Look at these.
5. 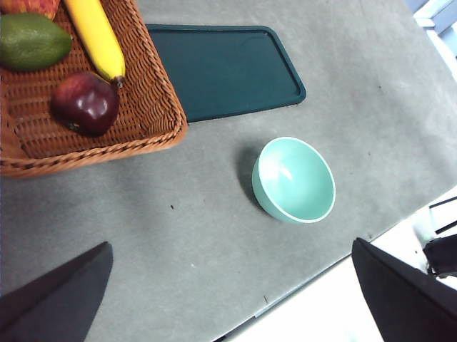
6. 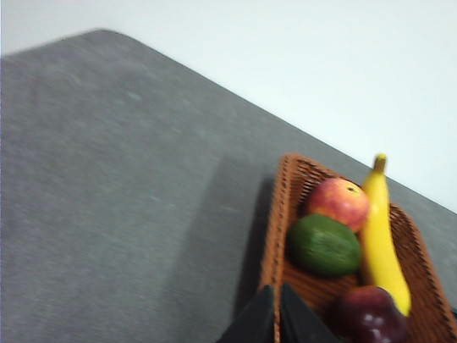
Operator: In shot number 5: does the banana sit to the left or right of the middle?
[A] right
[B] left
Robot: B
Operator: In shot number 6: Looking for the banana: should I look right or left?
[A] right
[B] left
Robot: A
